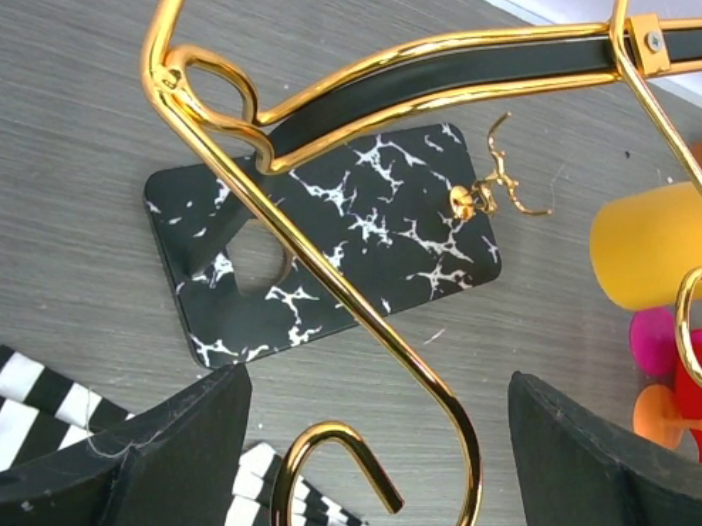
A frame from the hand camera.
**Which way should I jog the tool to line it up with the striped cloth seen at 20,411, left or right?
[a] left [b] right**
[a] left

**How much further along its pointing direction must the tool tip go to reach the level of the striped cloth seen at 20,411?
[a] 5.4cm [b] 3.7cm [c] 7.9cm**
[c] 7.9cm

